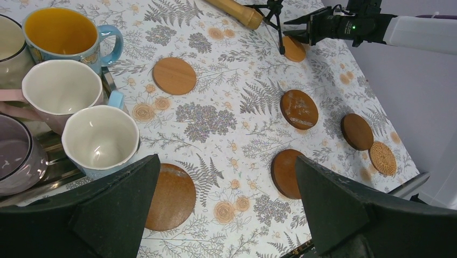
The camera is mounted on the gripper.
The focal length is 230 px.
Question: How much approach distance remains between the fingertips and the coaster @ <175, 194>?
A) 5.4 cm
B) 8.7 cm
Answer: B

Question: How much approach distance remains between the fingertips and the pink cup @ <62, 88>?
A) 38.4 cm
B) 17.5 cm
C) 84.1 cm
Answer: B

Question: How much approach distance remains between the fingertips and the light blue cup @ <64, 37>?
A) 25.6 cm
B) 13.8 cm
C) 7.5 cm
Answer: A

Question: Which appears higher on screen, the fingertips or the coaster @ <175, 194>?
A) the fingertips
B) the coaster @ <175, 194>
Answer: A

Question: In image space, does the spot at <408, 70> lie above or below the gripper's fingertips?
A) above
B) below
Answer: A

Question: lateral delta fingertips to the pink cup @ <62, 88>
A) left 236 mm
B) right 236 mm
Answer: A

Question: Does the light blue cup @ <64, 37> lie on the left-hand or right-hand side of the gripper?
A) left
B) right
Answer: A

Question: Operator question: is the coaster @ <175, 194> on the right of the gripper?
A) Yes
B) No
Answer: B

